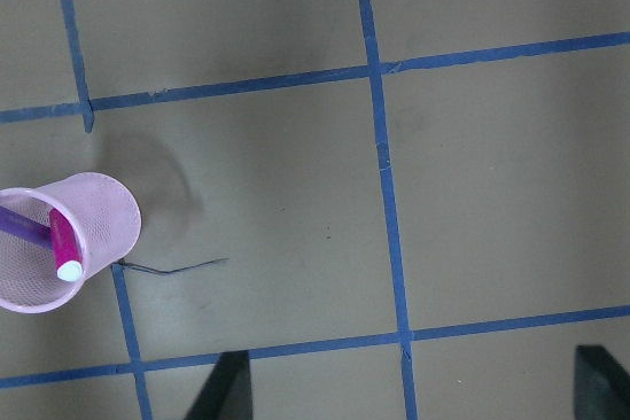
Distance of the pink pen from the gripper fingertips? 30.7 centimetres.
